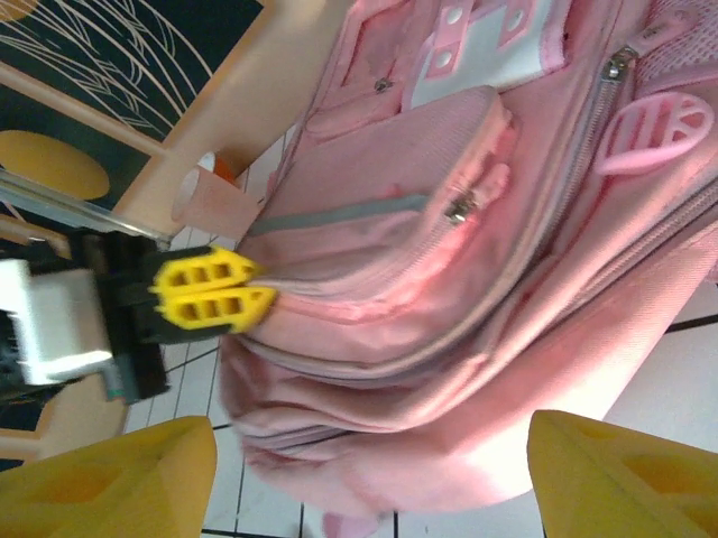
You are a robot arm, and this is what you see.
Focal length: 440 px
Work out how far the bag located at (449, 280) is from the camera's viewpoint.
0.193 m
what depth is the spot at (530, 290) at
0.167 m
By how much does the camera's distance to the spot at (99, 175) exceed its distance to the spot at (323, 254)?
0.555 m
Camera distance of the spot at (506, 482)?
0.178 m
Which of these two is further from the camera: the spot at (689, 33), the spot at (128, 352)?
the spot at (128, 352)
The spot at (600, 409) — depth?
0.166 m
